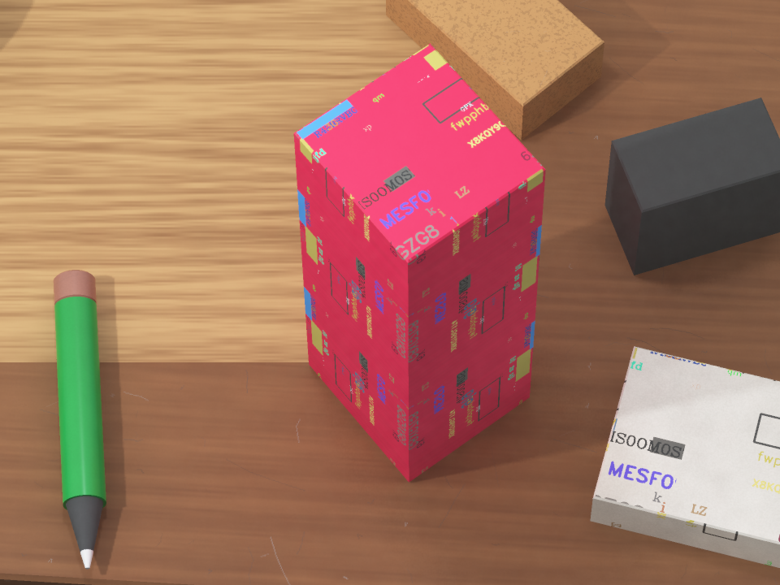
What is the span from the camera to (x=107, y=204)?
57.32 inches

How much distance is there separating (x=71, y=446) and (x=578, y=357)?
0.738 ft

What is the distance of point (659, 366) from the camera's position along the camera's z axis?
1.388 meters

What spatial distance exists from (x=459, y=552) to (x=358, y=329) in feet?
0.386

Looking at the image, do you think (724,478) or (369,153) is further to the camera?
(724,478)

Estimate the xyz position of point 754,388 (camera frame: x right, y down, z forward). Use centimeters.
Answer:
(15.6, 4.1, 138.3)

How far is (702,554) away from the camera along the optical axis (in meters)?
1.374

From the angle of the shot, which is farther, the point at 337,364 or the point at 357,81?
the point at 357,81

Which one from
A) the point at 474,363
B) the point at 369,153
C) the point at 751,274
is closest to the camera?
the point at 369,153

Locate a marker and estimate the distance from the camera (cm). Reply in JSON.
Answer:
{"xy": [80, 405], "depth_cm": 138.8}

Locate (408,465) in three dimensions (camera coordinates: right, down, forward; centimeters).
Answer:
(0.8, 7.4, 137.5)

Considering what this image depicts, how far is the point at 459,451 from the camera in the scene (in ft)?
4.585

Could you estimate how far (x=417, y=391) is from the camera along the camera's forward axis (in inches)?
51.86

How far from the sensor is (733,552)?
136.9 centimetres

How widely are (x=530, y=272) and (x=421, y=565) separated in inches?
5.87

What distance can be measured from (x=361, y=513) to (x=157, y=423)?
0.324 feet

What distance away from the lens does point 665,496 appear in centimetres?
135.9

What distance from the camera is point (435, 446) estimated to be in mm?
1378
